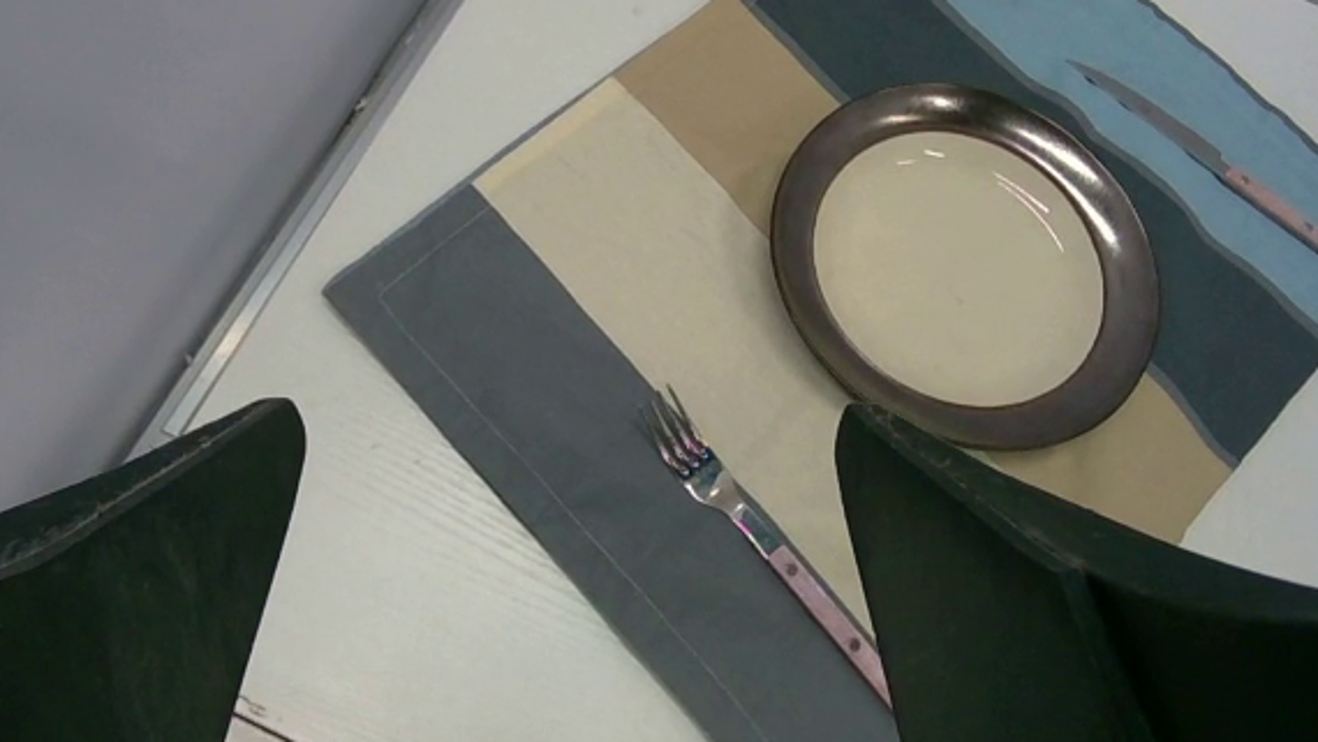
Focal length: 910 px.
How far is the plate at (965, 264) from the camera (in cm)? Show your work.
True span ≈ 22.1 cm
Edges: (781, 176), (1149, 350)
Span in the image = √((1149 - 781)² + (350 - 176)²) = 407 px
Depth = focal length × true span / span in the image = 910 × 22.1 / 407 = 49.4 cm
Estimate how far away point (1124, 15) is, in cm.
60.3
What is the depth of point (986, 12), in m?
0.59
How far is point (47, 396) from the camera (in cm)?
41.2
